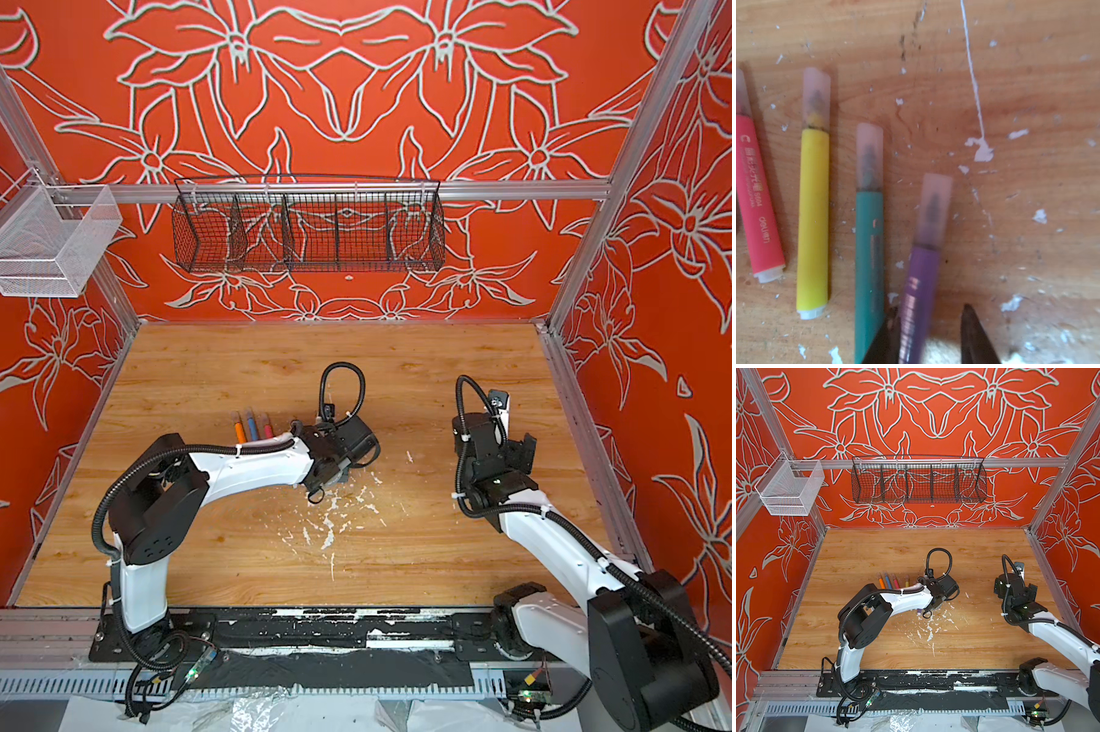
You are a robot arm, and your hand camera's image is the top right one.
Is it an upward or downward move in the gripper's image to point at the purple pen at column 934, row 209? -> up
How far should the end effector advance along its axis to be level with the purple pen at column 934, row 209 in m? Just the number. -> 0.047
